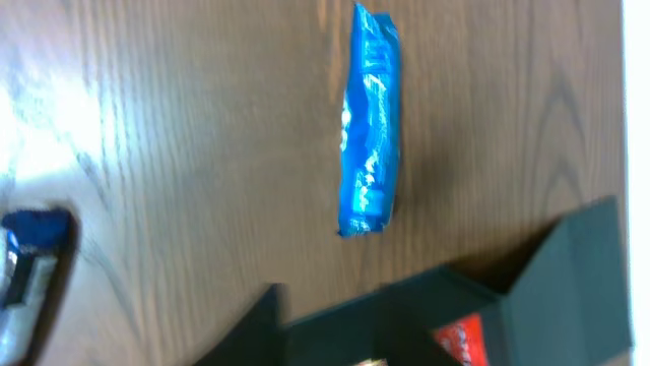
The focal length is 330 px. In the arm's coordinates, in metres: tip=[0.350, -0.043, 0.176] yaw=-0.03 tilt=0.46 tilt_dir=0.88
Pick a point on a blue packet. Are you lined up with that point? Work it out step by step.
Blue packet: at (371, 103)
Going straight down, the gripper lands at: (259, 202)
Error right in the image ≈ 0.082 m
Error up in the image ≈ 0.080 m
Image right, in the arm's axes = (cos(yaw), sin(yaw)) = (cos(-0.03), sin(-0.03)) = (1.000, -0.030)
Image up, in the arm's axes = (-sin(yaw), cos(yaw)) = (0.030, 1.000)
Move = error right · image right + error up · image up = 0.082 · (1.000, -0.030) + 0.080 · (0.030, 1.000) = (0.084, 0.078) m
Target = tip + move = (0.350, -0.043) + (0.084, 0.078) = (0.434, 0.035) m
Length of the move = √(0.084² + 0.078²) = 0.115 m
Lined up (within 0.02 m)? 0.115 ≥ 0.02, so no
